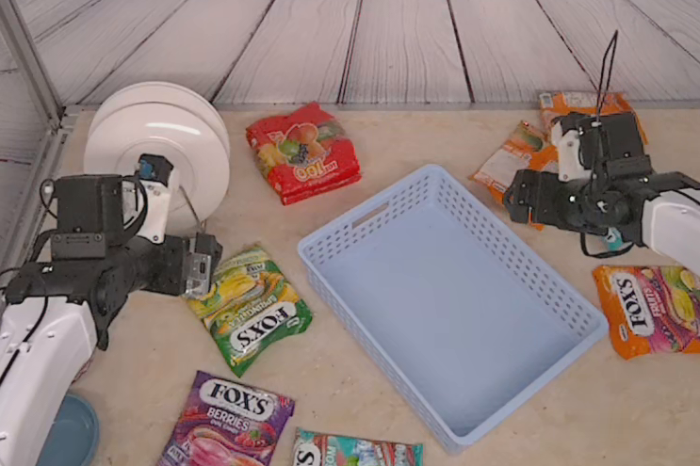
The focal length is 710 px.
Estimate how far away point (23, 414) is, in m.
0.477
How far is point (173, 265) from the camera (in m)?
0.760
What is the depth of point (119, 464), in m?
0.853
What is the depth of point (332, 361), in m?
0.935
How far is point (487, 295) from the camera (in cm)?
101.6
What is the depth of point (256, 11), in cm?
111.6
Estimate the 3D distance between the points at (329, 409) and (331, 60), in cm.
56.5
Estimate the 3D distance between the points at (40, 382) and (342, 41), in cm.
77.2
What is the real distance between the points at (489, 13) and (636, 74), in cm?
30.9
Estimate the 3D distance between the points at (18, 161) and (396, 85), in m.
0.642
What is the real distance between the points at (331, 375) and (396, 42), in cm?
53.6
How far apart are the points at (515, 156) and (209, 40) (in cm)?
53.0
